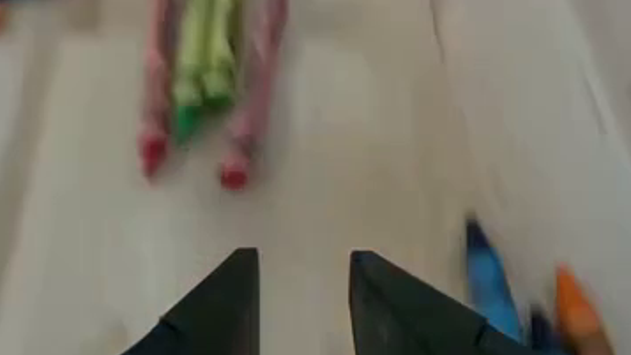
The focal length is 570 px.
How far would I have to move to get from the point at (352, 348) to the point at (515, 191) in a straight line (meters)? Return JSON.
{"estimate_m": 0.064}

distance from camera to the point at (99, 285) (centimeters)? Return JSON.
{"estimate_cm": 15.0}

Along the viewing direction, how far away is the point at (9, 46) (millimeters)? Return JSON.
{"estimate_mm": 195}

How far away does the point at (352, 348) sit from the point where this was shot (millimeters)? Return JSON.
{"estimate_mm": 142}

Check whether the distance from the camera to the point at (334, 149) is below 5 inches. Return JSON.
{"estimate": false}

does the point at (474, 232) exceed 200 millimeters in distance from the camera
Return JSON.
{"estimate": false}

